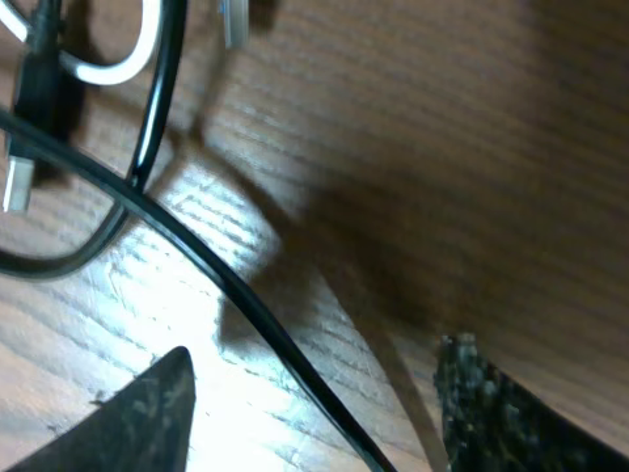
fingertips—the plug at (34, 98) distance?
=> 87 mm
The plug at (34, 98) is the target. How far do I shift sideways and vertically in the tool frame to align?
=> 59 mm to the left; 60 mm up
